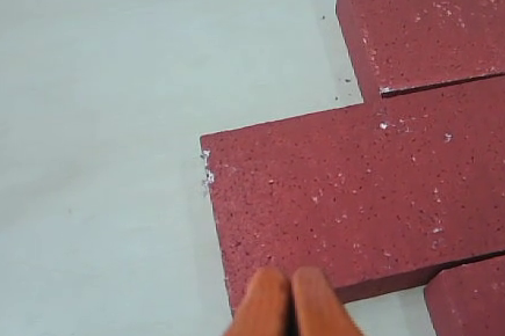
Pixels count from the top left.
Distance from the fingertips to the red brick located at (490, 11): 14.4 inches.
